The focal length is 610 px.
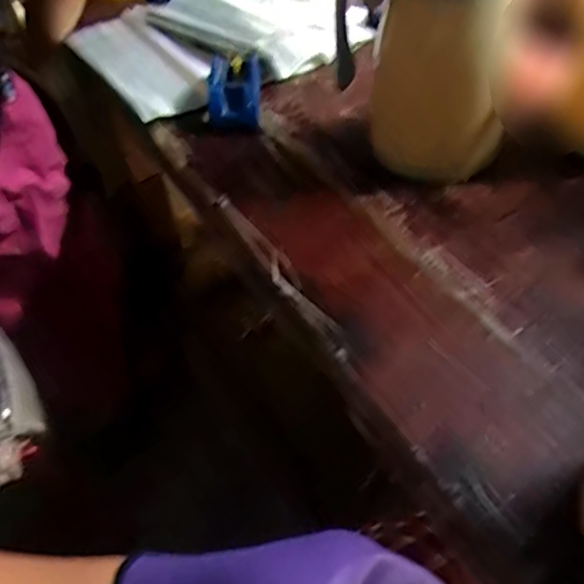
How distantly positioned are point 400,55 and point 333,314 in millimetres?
260

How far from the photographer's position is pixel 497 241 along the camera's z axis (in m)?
0.566

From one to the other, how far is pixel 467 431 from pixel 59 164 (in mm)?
564

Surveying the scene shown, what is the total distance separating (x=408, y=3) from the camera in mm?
551

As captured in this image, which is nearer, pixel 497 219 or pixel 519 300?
pixel 519 300

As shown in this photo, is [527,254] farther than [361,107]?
No

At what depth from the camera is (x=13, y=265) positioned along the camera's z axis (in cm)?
79.4

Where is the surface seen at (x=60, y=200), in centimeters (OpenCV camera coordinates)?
(-29.1, -11.5, 76.5)

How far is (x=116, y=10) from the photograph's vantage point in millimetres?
952

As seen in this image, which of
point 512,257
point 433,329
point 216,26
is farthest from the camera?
point 216,26

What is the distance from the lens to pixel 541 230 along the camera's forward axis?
0.565 metres

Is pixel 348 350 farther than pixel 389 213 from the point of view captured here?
No

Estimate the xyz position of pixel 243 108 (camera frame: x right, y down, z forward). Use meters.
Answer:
(-0.055, -0.208, 0.691)

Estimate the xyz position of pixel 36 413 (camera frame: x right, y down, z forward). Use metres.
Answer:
(-0.324, 0.154, 0.771)

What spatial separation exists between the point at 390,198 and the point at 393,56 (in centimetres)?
13.6

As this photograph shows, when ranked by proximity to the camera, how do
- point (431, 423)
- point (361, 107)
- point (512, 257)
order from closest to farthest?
point (431, 423) → point (512, 257) → point (361, 107)

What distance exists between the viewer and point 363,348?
493 millimetres

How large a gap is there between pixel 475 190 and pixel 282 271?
0.725ft

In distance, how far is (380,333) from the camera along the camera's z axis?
0.502 m

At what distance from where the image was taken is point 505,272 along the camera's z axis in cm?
54.1

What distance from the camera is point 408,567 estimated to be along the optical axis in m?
0.271

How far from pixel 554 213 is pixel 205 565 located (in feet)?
1.515

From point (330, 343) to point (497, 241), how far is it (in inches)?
7.68
